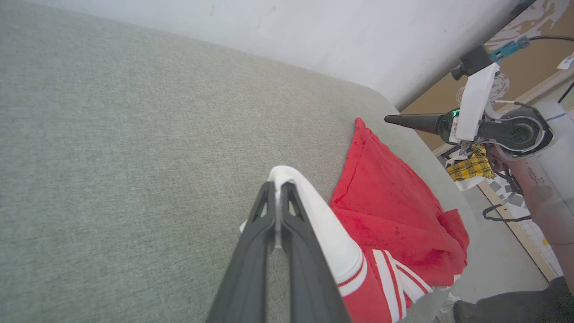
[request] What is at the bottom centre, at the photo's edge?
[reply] Dark gripper fingers
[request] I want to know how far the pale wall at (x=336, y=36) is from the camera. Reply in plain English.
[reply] Along the camera's viewing axis, the pale wall at (x=336, y=36) is 614 mm out.
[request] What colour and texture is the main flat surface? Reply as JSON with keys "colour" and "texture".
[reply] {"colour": "grey-green", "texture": "finely speckled"}
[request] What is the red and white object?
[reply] It is a piece of fabric, possibly a garment, with striped trim.
